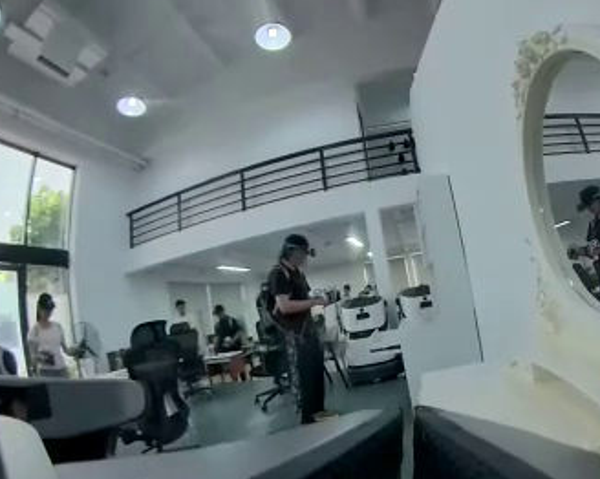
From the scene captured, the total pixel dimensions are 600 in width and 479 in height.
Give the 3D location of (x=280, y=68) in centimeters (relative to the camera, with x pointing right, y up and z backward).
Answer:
(-56.9, 335.0, -533.1)

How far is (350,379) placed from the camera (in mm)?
3084

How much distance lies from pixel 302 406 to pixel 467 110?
251.4 centimetres

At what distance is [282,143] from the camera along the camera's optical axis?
509.3cm

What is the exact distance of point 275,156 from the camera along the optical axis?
200.46 inches

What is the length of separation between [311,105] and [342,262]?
9.663ft

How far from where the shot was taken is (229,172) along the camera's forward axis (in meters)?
5.33

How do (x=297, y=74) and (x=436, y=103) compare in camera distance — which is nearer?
(x=436, y=103)

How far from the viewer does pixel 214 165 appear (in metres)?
5.54

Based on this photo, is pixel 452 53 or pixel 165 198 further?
pixel 165 198

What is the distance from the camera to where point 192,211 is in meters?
5.51

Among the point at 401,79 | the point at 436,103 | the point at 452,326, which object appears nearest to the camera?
the point at 452,326

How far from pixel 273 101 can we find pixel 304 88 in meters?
0.64

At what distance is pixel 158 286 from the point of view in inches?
249.87

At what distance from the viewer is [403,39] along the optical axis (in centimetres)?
450.0

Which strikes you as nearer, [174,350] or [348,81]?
[174,350]

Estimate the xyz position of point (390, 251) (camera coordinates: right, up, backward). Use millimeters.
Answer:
(1397, -178, -4192)

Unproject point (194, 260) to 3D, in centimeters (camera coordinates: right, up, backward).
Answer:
(-203.9, -37.6, -560.6)

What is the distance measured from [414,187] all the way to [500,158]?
130.86 inches

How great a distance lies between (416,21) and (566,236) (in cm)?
596.9

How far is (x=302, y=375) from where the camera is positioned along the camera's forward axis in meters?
2.27

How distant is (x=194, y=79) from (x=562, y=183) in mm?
6951

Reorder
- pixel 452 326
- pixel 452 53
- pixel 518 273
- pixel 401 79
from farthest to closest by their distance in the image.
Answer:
pixel 401 79, pixel 452 326, pixel 452 53, pixel 518 273
